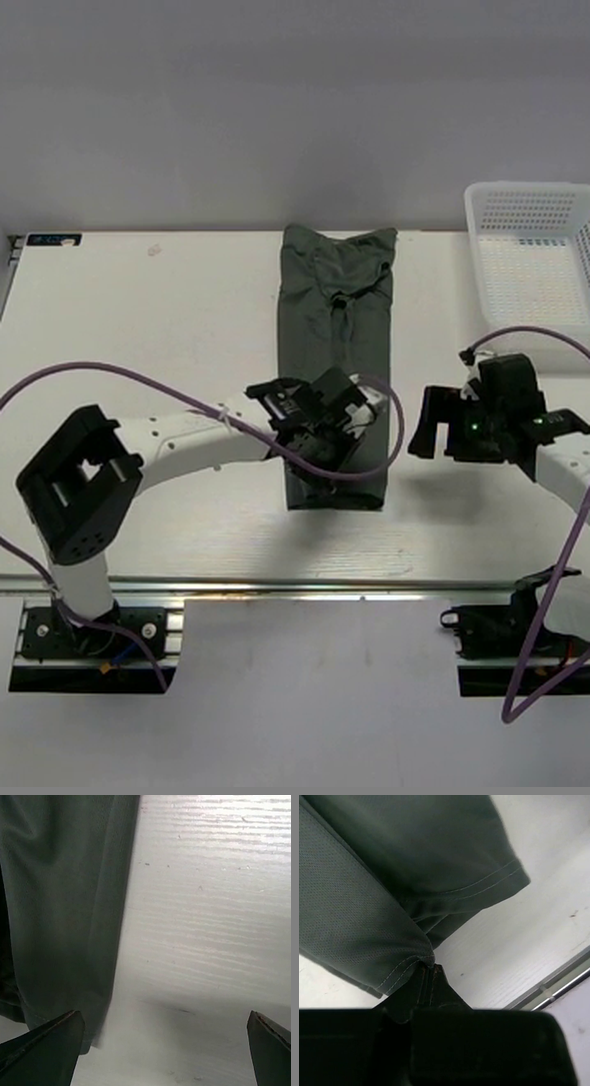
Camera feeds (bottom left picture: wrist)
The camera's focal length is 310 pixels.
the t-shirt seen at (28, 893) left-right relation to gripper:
left
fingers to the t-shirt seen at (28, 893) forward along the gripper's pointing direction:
3.9 in
